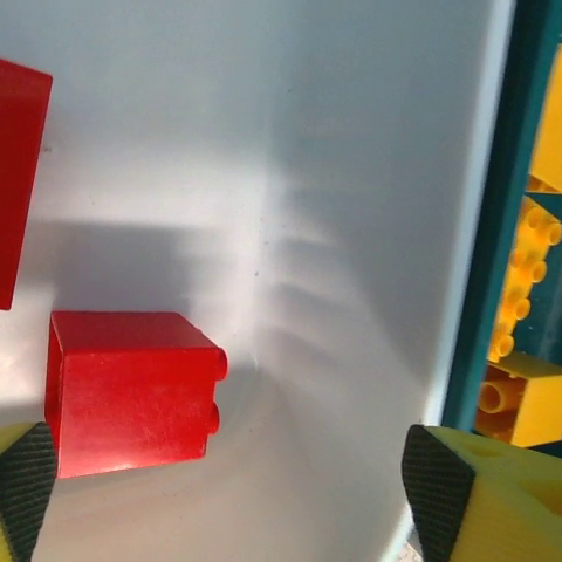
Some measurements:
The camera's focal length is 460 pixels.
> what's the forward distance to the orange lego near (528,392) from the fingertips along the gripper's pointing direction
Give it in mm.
76
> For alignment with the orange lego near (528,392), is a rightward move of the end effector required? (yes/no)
Yes
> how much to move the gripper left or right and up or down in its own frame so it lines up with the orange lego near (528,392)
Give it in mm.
120 to the right / 50 down
